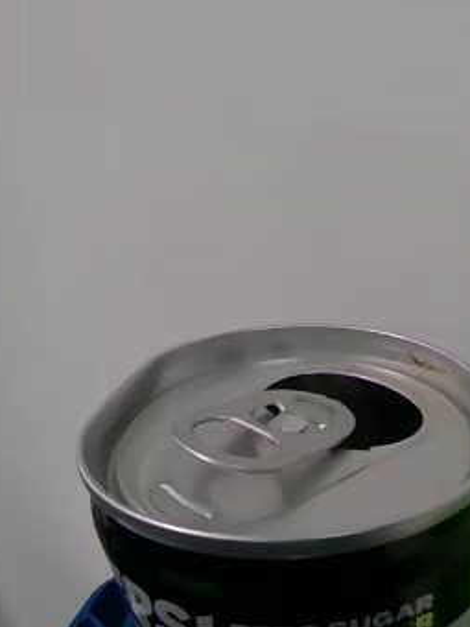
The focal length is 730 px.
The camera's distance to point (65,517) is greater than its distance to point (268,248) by 44.7 centimeters.
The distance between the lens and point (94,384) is 70.2 centimeters.
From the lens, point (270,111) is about 40.9 centimeters away.
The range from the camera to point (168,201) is 51.3 centimeters.
